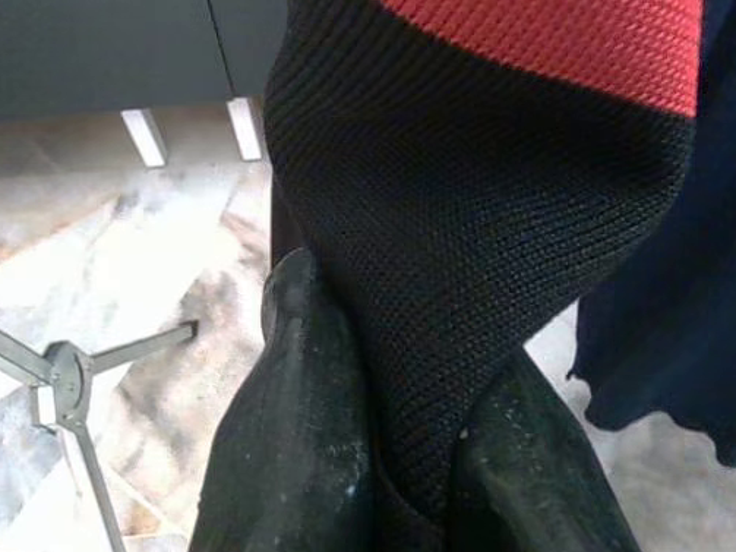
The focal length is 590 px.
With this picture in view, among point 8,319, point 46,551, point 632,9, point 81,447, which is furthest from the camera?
point 8,319

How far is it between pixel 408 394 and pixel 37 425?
20.90 inches

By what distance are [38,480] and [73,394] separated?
1.080 feet

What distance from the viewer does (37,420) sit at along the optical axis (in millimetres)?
491

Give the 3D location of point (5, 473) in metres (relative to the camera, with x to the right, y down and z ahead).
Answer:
(-0.491, 0.268, 0.765)

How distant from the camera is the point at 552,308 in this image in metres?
0.063

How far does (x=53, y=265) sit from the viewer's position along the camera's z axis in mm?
949

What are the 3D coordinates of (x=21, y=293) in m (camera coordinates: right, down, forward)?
(-0.567, 0.029, 0.920)

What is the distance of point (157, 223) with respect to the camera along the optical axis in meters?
0.991

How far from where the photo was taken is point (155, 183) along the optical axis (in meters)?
1.044

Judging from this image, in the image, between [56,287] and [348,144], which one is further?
[56,287]

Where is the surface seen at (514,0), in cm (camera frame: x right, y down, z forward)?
(1.4, -2.7, 5.7)

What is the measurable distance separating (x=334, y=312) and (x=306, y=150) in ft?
0.067

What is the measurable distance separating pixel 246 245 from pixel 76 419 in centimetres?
47.2

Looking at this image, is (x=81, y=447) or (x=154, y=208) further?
(x=154, y=208)

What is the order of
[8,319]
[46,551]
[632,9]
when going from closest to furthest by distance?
[632,9]
[46,551]
[8,319]

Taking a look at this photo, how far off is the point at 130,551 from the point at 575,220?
79.7cm

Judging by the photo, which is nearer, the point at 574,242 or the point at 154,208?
the point at 574,242

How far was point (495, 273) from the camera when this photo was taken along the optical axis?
0.061 m

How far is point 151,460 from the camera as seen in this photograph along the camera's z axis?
0.771 meters

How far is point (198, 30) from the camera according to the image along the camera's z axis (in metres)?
0.744

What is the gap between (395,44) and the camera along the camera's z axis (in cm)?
6.0

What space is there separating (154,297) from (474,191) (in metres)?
0.915
